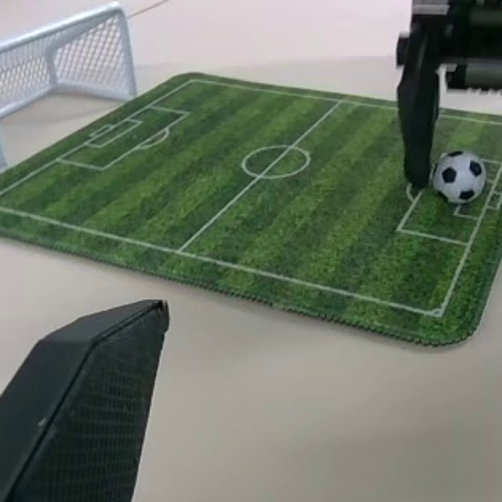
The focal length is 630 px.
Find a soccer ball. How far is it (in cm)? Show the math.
Pixel: (458, 180)
Edge pixels: (434, 177), (485, 177)
Apparent span = 485 - 434 = 51 px
Physical span ≈ 2.2 cm
Distance from the camera = focal length · physical span / apparent span = 630 · 2.2 / 51 = 27.2 cm
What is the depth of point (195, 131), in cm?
33.6
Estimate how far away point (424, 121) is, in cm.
26.5
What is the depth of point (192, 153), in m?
0.314
